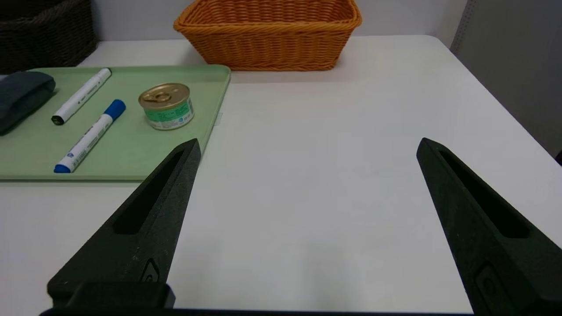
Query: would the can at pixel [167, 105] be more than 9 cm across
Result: no
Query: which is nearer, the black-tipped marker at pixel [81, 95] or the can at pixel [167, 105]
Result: the can
